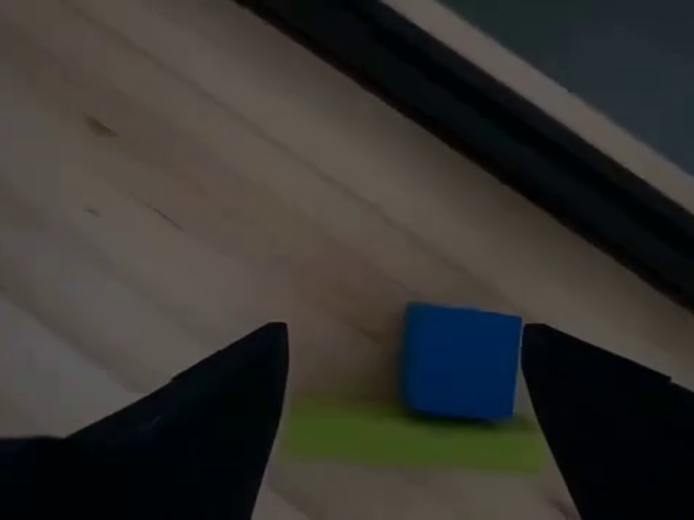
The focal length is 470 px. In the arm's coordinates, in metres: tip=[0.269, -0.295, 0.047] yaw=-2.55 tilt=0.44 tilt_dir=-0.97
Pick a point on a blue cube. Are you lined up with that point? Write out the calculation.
Blue cube: pixel (461, 361)
Where the gripper would land: (402, 334)
Offset right in the picture ≈ 0.017 m
Offset up in the picture ≈ -0.008 m
Picture right, in the arm's axes = (cos(yaw), sin(yaw)) = (cos(-2.55), sin(-2.55)) = (-0.830, -0.558)
Picture up, in the arm's axes = (-sin(yaw), cos(yaw)) = (0.558, -0.830)
Move = offset right × picture right + offset up × picture up = 0.017 × (-0.830, -0.558) + (-0.008) × (0.558, -0.830) = (-0.019, -0.003) m
New position = tip + move = (0.269, -0.295) + (-0.019, -0.003) = (0.250, -0.298) m
Length of the move = √((-0.019)² + (-0.003)²) = 0.019 m
Lined up (within 0.02 m)? 0.019 < 0.02, so yes
